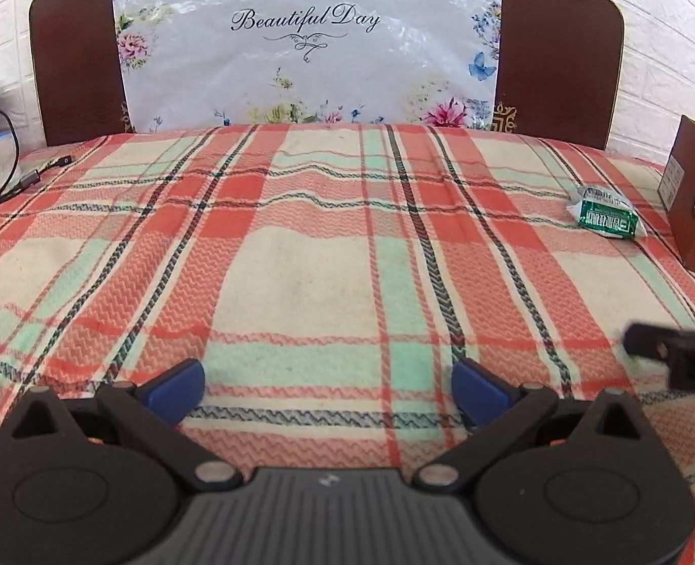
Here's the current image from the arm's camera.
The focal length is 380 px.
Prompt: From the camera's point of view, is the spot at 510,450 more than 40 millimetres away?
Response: yes

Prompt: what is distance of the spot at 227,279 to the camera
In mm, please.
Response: 189 millimetres

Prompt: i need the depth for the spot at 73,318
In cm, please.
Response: 15.8 centimetres

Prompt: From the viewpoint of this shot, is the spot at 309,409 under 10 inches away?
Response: yes

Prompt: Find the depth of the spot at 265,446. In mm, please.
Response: 120 millimetres

